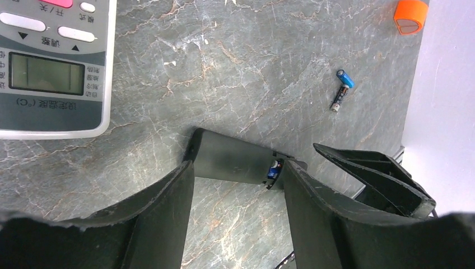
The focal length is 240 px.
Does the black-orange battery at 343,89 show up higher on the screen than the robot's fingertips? Yes.
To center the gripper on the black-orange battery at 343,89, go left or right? My answer: right.
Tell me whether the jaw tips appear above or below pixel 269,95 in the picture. In the picture, the jaw tips are below pixel 269,95.
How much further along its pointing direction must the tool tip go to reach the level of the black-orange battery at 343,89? 18.2 cm from the fingertips.
